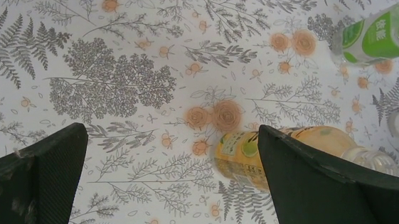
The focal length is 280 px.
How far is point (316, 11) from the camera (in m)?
0.437
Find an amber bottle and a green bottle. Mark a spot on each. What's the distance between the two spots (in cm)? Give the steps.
Amber bottle: at (242, 154), depth ≈ 27.9 cm
Green bottle: at (371, 37), depth ≈ 36.2 cm
Difference in the image plane ≈ 23.4 cm
Depth difference = 36.2 - 27.9 = 8.3 cm
Straight-line distance = sqrt(difference in the image plane^2 + depth difference^2) = sqrt(23.4^2 + 8.3^2) = 24.8 cm
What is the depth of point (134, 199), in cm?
33.5
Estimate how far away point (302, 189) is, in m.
0.096
